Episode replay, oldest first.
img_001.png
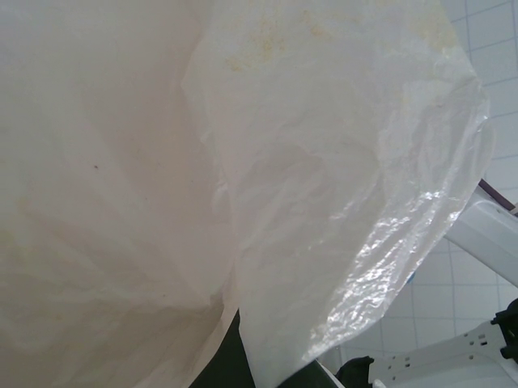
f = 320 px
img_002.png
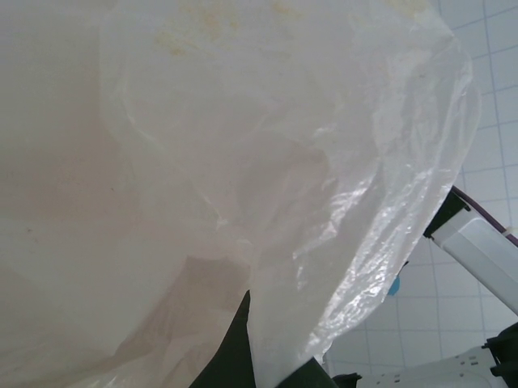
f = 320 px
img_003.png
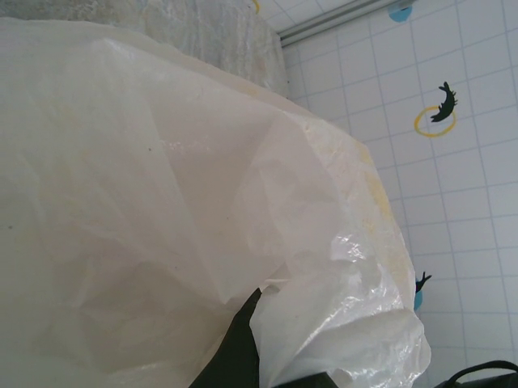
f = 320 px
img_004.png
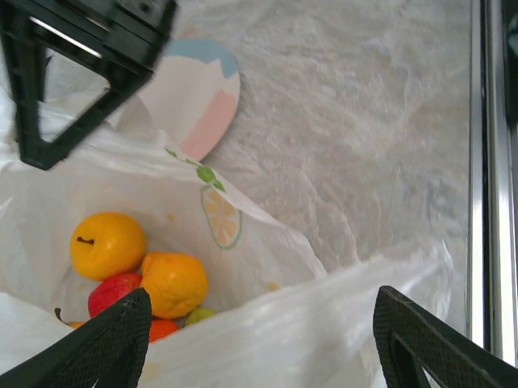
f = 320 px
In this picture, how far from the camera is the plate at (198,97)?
44.6 centimeters
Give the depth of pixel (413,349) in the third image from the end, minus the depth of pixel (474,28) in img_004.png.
38.9 centimeters
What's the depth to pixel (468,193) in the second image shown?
66.5 centimeters
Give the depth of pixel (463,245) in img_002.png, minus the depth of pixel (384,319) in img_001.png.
-42.1 centimeters
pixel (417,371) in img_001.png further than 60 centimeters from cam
no
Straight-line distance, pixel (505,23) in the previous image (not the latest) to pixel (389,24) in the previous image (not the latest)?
21.4 centimeters
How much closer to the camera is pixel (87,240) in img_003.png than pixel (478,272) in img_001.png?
47.9 centimeters
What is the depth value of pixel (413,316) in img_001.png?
75.2 centimeters
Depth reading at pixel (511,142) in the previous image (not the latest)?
63.3 centimeters
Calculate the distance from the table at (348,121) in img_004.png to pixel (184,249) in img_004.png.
23.9 centimeters
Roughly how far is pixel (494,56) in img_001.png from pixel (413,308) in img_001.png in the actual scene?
56.8 centimeters
